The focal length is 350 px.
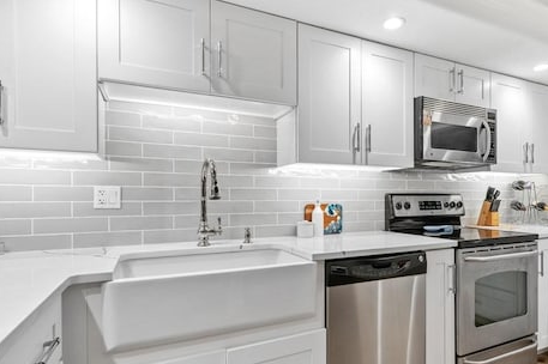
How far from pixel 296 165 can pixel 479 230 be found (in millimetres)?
1546

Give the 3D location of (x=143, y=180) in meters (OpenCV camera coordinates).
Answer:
(-0.70, -0.01, 1.95)

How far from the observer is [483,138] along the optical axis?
96.4 inches

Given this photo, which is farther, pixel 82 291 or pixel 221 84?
pixel 221 84

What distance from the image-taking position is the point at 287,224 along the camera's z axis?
2.25 meters

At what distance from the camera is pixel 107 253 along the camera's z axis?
167 centimetres

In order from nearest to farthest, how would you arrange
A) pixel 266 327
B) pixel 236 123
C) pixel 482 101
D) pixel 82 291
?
pixel 82 291 < pixel 266 327 < pixel 236 123 < pixel 482 101

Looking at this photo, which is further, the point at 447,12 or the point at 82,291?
the point at 447,12

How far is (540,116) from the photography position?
287cm

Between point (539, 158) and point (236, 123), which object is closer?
point (236, 123)

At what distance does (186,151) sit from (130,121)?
1.06 ft

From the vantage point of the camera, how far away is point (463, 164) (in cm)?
246

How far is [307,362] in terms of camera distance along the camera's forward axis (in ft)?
5.09

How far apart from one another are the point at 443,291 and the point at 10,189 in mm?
2287

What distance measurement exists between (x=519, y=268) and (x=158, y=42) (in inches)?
99.8

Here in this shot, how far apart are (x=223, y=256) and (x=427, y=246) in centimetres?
113

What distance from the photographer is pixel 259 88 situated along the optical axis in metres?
1.87

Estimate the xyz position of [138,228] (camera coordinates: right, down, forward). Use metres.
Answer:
(-0.72, 0.25, 1.93)

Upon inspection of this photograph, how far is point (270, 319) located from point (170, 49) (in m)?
1.33

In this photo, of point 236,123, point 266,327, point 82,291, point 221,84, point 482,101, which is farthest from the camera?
point 482,101

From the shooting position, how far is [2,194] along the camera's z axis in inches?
67.1

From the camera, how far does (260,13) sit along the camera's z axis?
74.8 inches

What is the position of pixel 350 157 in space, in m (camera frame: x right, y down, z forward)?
(0.48, -0.15, 2.10)
